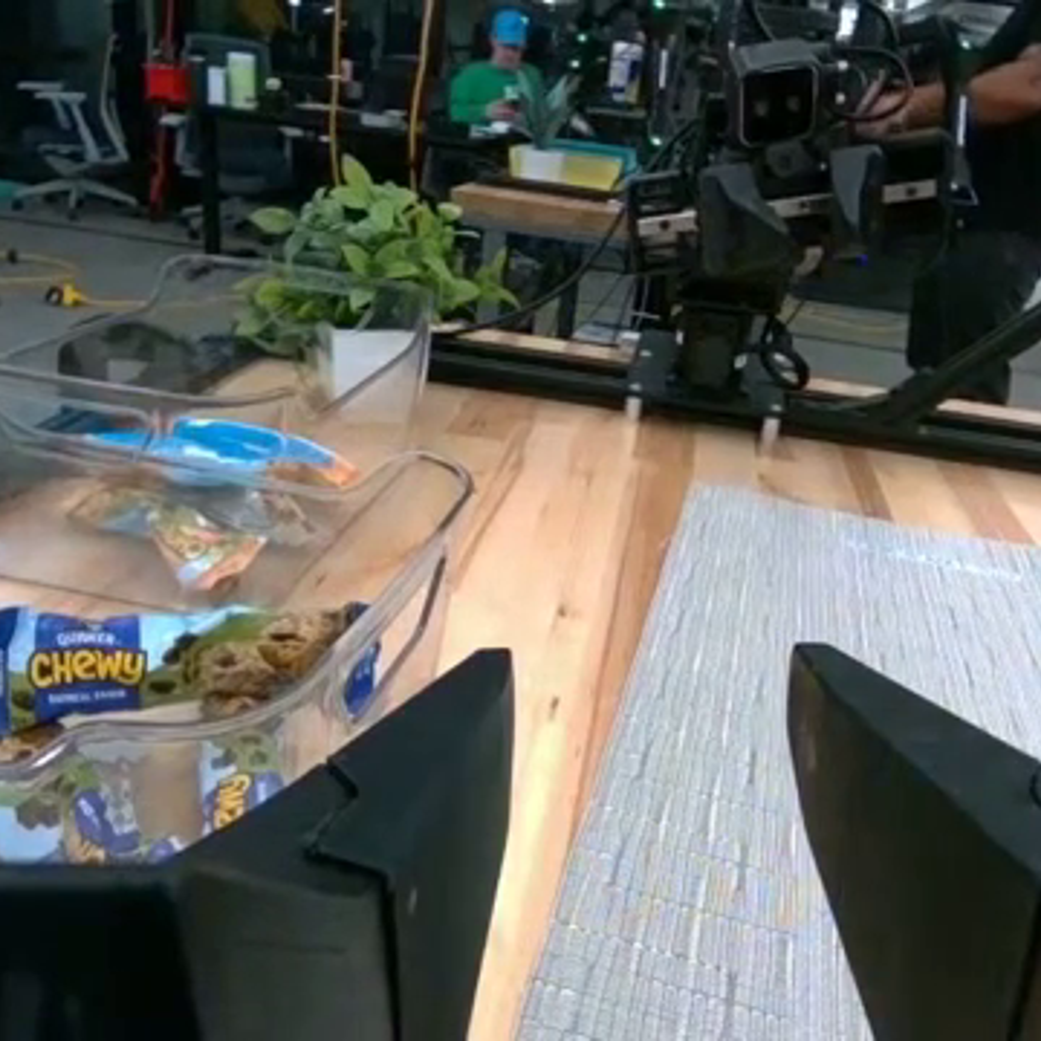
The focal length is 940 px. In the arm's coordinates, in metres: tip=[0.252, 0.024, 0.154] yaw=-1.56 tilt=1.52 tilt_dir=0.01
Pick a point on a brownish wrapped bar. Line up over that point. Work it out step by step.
Brownish wrapped bar: pixel (108, 672)
Going straight down, the gripper lands: below the image
Gap right in the image ≈ -0.145 m
Gap up in the image ≈ 0.161 m
Image right, in the arm's axes = (cos(yaw), sin(yaw)) = (cos(-1.56), sin(-1.56)) = (0.011, -1.000)
Image up, in the arm's axes = (-sin(yaw), cos(yaw)) = (1.000, 0.011)
Move = gap right · image right + gap up · image up = -0.145 · (0.011, -1.000) + 0.161 · (1.000, 0.011) = (0.159, 0.147) m
Goal = tip + move = (0.252, 0.024) + (0.159, 0.147) = (0.411, 0.171) m
Distance to move = √(0.159² + 0.147²) = 0.217 m
Lined up to begin with (within 0.02 m)? 0.217 ≥ 0.02, so no
